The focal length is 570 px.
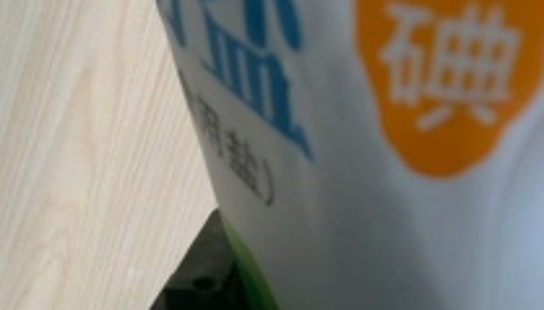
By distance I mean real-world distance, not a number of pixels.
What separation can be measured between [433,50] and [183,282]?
5.0 centimetres

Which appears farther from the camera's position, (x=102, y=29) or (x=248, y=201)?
(x=102, y=29)

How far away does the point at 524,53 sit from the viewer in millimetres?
40

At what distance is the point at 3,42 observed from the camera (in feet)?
0.65

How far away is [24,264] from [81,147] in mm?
54

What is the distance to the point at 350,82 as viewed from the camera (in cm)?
4.5

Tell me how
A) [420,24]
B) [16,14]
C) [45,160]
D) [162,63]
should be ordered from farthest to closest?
[162,63], [45,160], [16,14], [420,24]

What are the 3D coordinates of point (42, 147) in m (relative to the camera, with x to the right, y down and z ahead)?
(-0.088, -0.002, 0.232)

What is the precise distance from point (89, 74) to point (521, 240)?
21.7 cm

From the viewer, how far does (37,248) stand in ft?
0.82

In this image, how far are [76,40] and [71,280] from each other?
11.8cm

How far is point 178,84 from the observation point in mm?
302

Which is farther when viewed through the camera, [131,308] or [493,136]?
[131,308]

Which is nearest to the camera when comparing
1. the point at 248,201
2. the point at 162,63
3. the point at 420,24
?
the point at 420,24

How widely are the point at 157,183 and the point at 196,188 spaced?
51mm

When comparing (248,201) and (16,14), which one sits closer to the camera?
(248,201)

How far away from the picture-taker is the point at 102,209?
0.28 metres

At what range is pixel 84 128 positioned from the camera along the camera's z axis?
0.821 ft

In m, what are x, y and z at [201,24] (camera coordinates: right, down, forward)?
(-0.006, -0.012, 0.053)

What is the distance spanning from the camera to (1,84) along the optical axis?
0.669 feet

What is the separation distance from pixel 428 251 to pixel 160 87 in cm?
25.1

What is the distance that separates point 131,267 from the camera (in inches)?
13.01

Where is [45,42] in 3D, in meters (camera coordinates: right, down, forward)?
(-0.079, -0.039, 0.215)
